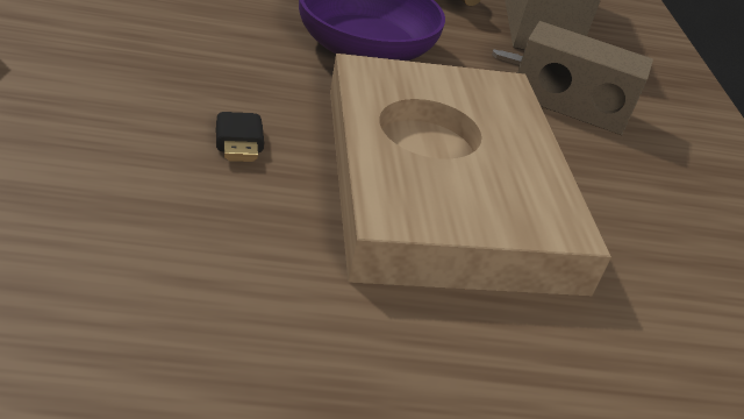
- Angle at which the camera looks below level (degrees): 39°
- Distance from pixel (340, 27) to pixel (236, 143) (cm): 13 centimeters
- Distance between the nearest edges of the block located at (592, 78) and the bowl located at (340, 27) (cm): 4 centimeters
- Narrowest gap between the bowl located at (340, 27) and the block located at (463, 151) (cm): 1 centimeter
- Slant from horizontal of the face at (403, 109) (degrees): 90°
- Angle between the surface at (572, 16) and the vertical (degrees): 0°
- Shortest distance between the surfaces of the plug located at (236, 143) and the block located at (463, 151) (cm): 3 centimeters
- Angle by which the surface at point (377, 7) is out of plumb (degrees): 45°
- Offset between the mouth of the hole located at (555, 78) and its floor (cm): 2 centimeters
